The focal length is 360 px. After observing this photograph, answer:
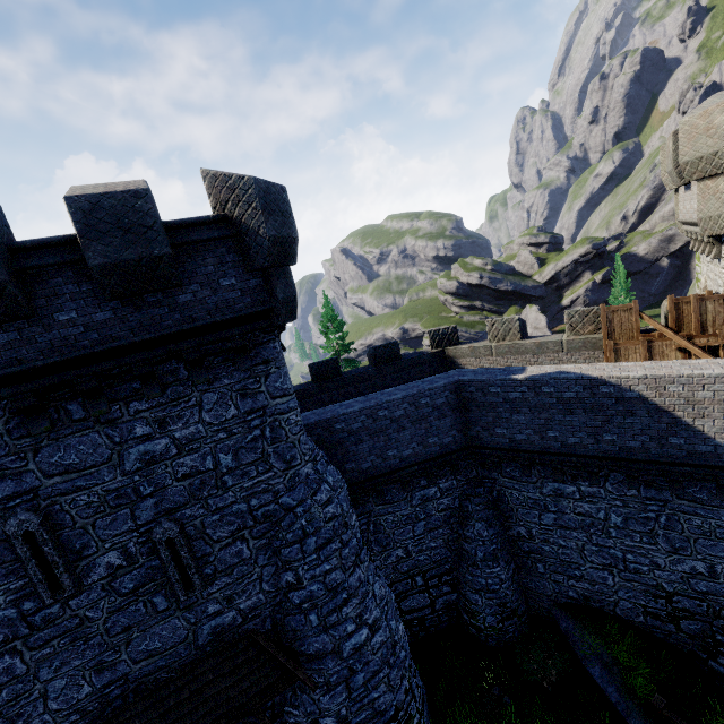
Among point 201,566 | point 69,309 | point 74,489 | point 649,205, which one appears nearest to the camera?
point 69,309

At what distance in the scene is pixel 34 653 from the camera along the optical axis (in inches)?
297

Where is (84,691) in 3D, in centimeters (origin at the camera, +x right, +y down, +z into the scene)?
(-616, 732, 803)

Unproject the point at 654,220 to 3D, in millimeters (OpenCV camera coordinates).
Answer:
(52205, -25345, 64625)

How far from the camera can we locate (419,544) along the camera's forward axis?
14.1m

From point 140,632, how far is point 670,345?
1707 cm

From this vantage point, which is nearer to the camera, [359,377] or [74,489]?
[74,489]

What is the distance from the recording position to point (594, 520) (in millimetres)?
12078

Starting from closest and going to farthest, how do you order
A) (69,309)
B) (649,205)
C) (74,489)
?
(69,309)
(74,489)
(649,205)

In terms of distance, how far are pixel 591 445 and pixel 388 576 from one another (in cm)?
888

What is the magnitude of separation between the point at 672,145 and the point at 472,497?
14320mm

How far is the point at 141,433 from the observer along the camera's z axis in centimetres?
795

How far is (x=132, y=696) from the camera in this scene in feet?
27.8

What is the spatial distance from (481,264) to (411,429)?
61.1m

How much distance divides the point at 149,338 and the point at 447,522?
1224 centimetres

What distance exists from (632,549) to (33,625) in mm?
16117

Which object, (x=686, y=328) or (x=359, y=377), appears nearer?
(x=686, y=328)

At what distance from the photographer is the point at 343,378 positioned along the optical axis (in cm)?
1600

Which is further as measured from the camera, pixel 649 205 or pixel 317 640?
pixel 649 205

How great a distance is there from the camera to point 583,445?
11023mm

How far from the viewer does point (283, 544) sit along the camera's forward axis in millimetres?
9562

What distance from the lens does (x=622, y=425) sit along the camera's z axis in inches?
404

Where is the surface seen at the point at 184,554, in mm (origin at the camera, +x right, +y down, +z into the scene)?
(-4172, 4546, 8531)
